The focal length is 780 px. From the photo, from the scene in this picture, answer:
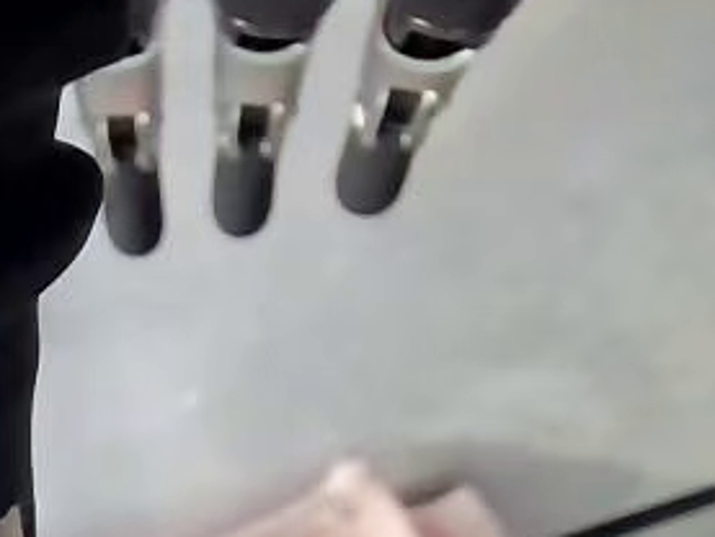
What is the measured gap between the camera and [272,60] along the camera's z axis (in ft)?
0.435

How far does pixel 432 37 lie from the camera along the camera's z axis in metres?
0.128

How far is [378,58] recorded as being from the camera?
0.472 feet

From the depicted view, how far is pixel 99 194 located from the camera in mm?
67

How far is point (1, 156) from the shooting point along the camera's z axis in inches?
2.10

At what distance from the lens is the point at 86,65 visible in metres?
0.058
